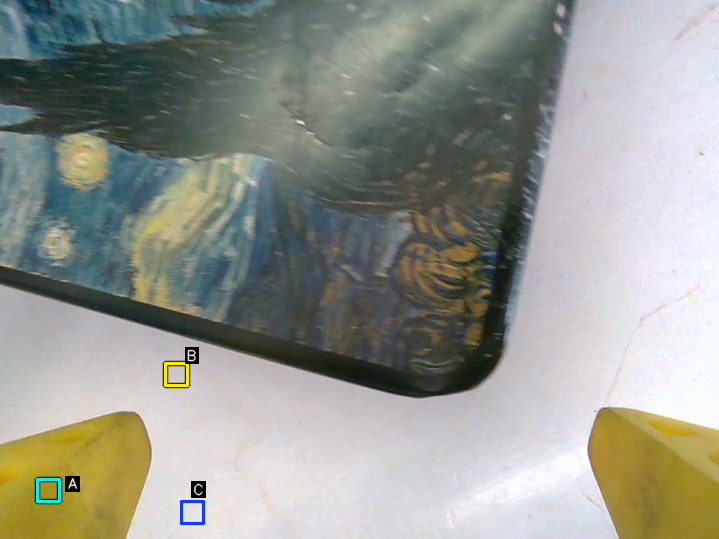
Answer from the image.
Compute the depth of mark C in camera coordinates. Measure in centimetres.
19.7
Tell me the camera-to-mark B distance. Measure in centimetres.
19.8
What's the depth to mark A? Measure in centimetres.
6.7
